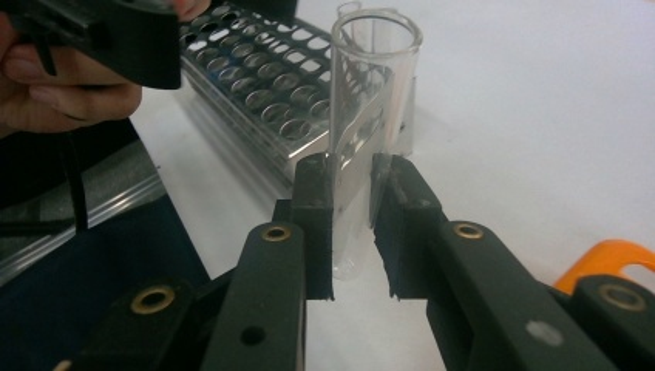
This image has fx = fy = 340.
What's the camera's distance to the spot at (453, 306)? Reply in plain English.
7.0 cm.
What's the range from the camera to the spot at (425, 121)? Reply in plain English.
About 29.3 cm from the camera.
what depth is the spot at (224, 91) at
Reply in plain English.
It's about 24.8 cm away.
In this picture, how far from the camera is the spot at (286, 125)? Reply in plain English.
Its depth is about 21.0 cm.
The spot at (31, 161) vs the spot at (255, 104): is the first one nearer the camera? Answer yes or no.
No.
